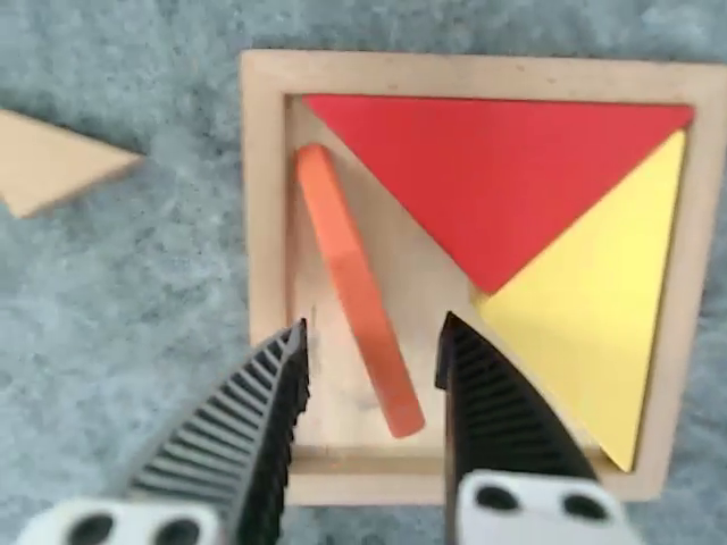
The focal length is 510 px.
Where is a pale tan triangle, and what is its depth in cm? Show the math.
Position in the image: (51, 170)
Edges: (46, 207), (71, 131)
Size in the image = sqrt((71 - 46)^2 + (207 - 131)^2) = 80 px
True size: about 2.0 cm
Distance = focal length * true size / size in the image = 510 * 2.0 / 80 = 12.8 cm
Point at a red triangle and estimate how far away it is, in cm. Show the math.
Position in the image: (500, 170)
Edges: (492, 292), (498, 100)
Size in the image = sqrt((498 - 492)^2 + (292 - 100)^2) = 192 px
True size: about 4.9 cm
Distance = focal length * true size / size in the image = 510 * 4.9 / 192 = 13.0 cm
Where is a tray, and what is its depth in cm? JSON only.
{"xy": [264, 227], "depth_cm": 13.1}
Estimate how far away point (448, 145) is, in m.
0.128
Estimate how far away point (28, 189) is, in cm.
12.7
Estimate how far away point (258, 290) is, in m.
0.134
